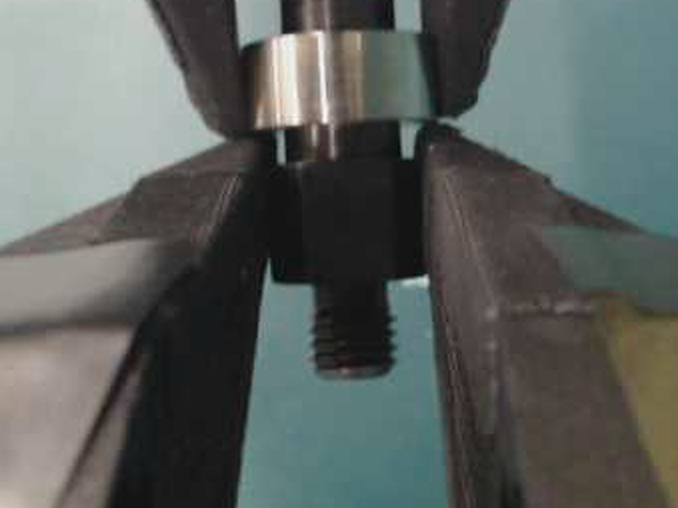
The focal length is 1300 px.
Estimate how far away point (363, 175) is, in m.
0.155
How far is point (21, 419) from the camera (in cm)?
6.5
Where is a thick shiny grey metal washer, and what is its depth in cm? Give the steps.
Position in the image: (309, 77)
Edges: (248, 83), (431, 71)
Size in the image = √((431 - 248)² + (83 - 71)²) = 183 px
Actual size ≈ 2.2 cm
Distance from the camera = focal length × actual size / size in the image = 1300 × 2.2 / 183 = 15.6 cm
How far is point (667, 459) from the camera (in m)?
0.064
